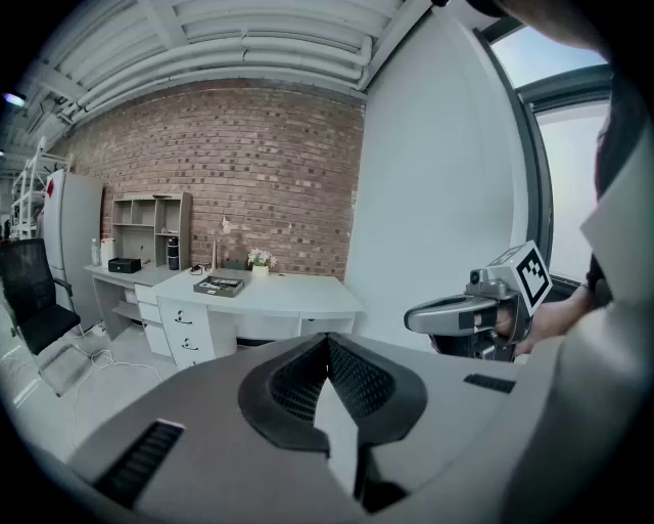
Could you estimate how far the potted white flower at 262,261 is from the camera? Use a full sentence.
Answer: The range from the camera to the potted white flower at 262,261 is 108.8 cm.
